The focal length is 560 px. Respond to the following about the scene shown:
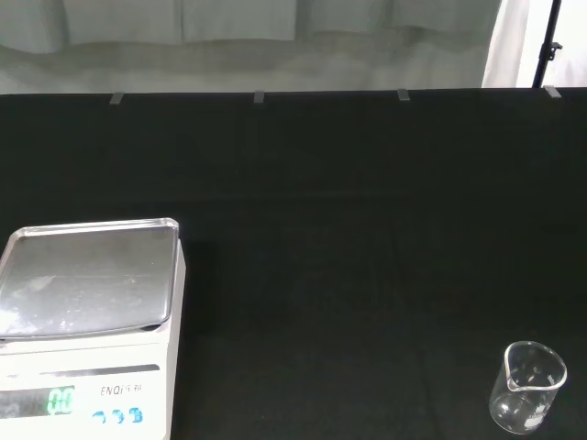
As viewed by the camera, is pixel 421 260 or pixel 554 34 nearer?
pixel 421 260

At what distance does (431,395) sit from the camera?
56.6cm

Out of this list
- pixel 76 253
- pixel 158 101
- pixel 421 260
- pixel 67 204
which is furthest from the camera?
pixel 158 101

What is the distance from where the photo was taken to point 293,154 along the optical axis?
2.943 ft

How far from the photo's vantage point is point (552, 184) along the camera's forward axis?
2.759 ft

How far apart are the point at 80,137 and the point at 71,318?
469 mm

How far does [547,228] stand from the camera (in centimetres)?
76.4

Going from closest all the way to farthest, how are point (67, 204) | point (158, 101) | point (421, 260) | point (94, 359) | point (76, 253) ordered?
point (94, 359) → point (76, 253) → point (421, 260) → point (67, 204) → point (158, 101)

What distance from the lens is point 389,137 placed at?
3.077 feet

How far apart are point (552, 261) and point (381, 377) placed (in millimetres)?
294

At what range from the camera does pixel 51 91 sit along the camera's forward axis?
1.13 meters

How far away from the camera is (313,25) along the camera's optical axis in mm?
1064

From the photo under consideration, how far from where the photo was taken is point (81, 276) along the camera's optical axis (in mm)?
591

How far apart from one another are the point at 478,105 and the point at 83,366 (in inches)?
31.62

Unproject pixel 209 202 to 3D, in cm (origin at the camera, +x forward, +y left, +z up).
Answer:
(80.3, 12.4, 2.7)

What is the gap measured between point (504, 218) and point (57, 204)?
2.052 feet

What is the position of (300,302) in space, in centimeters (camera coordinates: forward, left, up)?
(65.8, -0.5, -9.6)

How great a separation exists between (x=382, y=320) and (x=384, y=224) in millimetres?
170

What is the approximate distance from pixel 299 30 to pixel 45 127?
1.605 feet

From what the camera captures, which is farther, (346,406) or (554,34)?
(554,34)

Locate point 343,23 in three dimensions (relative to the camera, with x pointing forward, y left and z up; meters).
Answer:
(1.064, -0.089, 0.374)

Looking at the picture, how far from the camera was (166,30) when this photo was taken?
1060 millimetres

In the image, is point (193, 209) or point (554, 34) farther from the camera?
point (554, 34)
